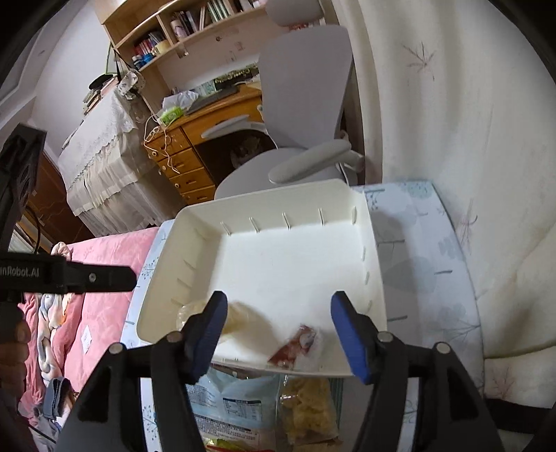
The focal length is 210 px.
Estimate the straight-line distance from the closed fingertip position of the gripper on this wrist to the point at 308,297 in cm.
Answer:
17.2

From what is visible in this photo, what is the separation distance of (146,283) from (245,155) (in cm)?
128.1

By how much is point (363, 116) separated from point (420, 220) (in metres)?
0.299

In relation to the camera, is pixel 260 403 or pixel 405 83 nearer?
pixel 260 403

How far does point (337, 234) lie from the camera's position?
334 millimetres

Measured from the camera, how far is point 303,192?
308 millimetres

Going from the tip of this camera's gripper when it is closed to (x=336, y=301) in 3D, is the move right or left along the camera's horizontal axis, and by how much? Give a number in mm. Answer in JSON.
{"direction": "right", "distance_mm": 31}

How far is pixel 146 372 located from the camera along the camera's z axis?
0.208ft

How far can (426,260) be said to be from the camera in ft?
0.855

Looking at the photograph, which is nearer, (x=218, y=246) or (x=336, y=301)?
(x=336, y=301)

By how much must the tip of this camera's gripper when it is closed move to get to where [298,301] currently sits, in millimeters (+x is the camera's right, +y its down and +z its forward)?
(27, 51, 162)

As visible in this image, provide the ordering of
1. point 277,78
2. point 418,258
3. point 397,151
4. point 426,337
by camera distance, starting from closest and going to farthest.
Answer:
point 426,337 < point 418,258 < point 397,151 < point 277,78

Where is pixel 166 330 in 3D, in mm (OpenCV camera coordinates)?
(-177, 144, 283)

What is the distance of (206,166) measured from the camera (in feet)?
4.048

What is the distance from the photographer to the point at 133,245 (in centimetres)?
72.2

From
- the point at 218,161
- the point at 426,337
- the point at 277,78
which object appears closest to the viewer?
the point at 426,337

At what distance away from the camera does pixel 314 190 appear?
30.0 cm

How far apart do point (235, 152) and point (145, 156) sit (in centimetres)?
67.2

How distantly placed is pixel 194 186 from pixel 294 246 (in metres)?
1.224

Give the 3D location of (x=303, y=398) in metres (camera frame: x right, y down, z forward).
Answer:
(0.027, 0.173, 0.184)

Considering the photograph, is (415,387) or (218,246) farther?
(218,246)

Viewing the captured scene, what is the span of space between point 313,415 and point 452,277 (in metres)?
0.262

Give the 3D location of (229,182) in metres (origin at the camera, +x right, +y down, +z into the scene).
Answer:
(-0.211, -0.244, 0.871)

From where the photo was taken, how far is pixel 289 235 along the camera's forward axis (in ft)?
1.190

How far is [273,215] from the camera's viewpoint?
354mm

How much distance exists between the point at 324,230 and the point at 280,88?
0.622 metres

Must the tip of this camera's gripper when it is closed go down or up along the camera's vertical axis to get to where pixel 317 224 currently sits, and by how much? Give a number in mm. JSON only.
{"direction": "up", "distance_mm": 63}
